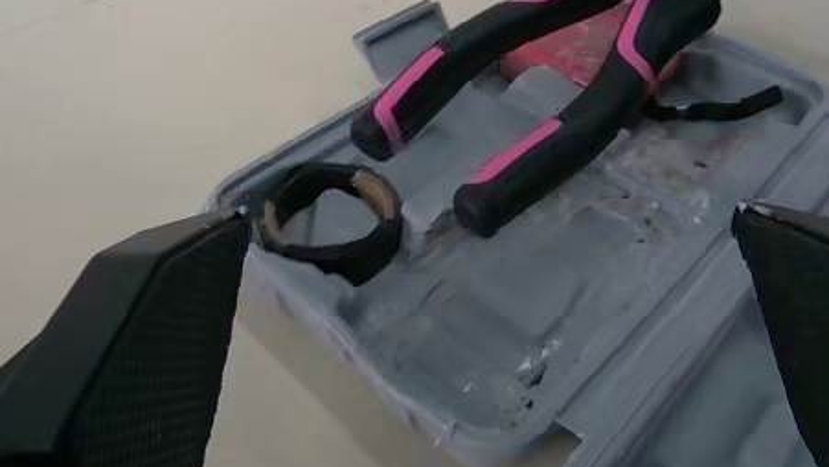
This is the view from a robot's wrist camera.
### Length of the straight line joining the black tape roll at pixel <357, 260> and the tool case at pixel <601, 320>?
Close to 69 mm.

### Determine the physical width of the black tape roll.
Probably around 44 mm.

